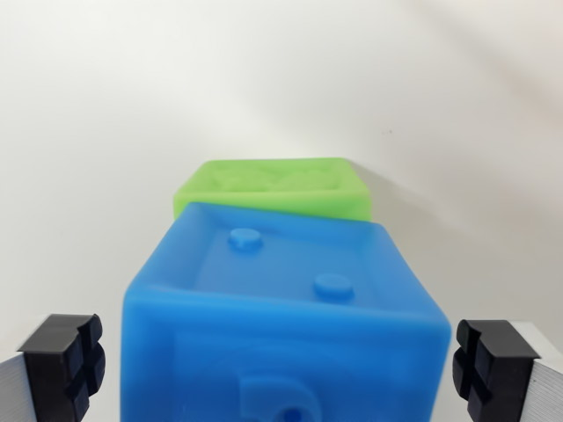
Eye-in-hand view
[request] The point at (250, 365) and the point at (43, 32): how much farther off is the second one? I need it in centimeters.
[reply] 7.8
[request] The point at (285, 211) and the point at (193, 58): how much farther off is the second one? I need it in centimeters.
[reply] 3.7
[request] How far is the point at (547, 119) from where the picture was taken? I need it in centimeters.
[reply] 16.4
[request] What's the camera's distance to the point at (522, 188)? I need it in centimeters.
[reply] 17.1
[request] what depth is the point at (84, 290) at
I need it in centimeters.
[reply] 18.2
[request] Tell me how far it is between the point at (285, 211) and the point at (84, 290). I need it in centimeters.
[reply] 10.7
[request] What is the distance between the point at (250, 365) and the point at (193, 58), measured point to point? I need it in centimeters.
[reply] 11.7
